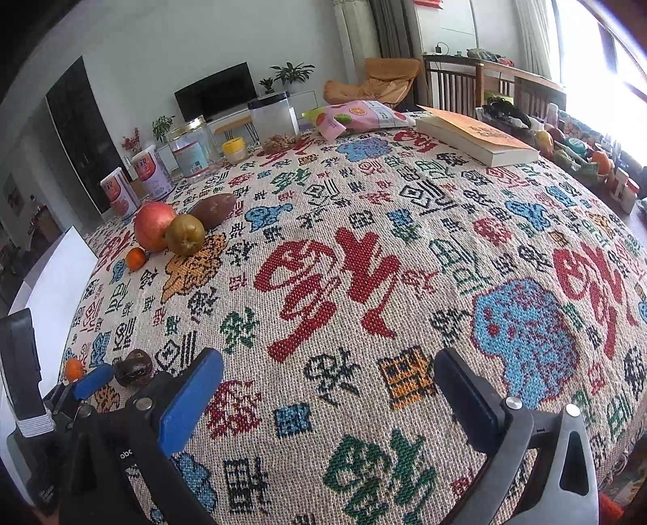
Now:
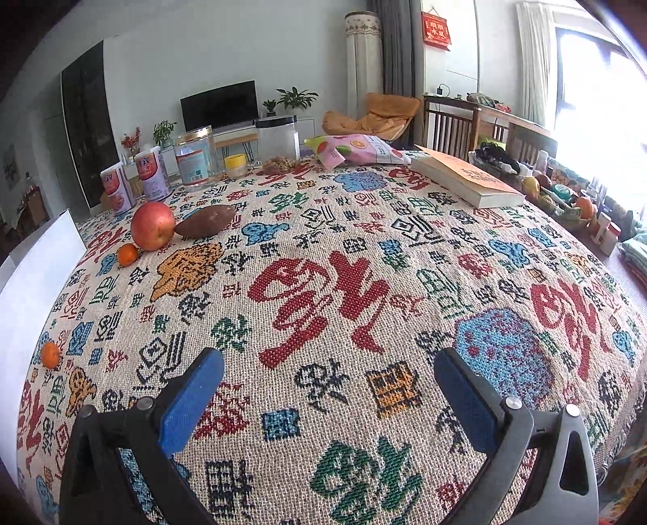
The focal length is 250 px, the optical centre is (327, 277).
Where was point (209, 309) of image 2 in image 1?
[217, 305]
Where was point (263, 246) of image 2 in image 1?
[266, 232]
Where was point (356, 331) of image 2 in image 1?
[366, 315]
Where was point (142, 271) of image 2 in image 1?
[152, 273]
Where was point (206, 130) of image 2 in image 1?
[199, 120]
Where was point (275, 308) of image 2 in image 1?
[281, 297]
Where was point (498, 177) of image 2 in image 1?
[509, 132]
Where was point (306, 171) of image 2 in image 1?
[307, 145]
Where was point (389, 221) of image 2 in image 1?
[396, 189]
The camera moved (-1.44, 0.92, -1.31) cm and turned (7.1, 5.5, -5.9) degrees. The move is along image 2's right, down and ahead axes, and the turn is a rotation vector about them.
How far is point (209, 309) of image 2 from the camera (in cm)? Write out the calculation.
Same point in image 1: (217, 305)
Lens distortion: too large to triangulate
Estimated depth ≈ 20.5 cm
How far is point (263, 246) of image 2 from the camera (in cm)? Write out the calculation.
Same point in image 1: (266, 232)
Lens distortion: small
With the camera's turn undone = (266, 232) rotated by (-7.1, -5.5, 5.9) degrees = (245, 255)
Shift in x = 245 − 263 = -18 px
Pixels from centre = 245 − 327 = -82 px
Depth = (focal length × move right − pixels from centre × move ahead) ÷ shift = (250 × (-1.44) − (-82) × (-1.31)) ÷ (-18) = (-360 − 107.42) ÷ (-18) = -467.42 ÷ (-18) = 26.0 cm
